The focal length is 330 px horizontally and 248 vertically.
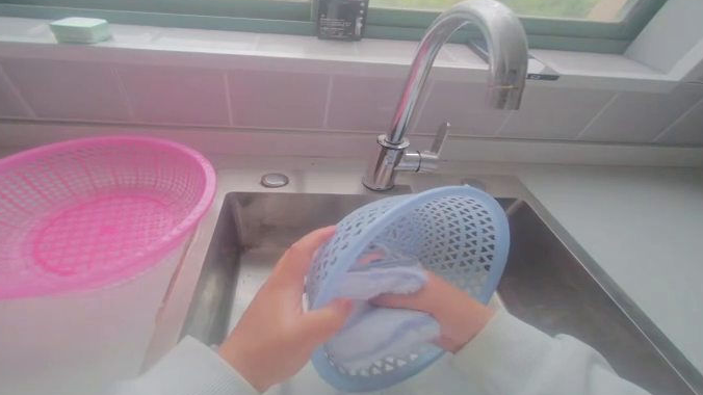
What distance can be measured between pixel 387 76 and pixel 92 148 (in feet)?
1.416

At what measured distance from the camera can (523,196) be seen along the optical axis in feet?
1.796

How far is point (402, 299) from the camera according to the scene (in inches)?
11.79

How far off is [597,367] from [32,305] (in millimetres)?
489

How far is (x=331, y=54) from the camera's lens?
17.10 inches

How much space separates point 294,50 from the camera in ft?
1.409

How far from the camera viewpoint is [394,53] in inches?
17.95

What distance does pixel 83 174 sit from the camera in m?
0.421

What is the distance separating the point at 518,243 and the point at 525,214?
0.062 m

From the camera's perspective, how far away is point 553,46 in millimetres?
585

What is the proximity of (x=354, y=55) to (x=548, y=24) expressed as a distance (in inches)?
15.52

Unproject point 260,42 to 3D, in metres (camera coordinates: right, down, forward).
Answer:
(-0.135, -0.305, 0.436)

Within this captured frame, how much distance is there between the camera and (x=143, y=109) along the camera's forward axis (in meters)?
0.463

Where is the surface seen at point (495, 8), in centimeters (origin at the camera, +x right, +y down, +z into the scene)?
(10.2, -17.5, 21.4)

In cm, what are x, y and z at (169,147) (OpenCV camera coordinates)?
(-23.9, -8.6, 40.4)

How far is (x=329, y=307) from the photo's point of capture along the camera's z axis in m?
0.258
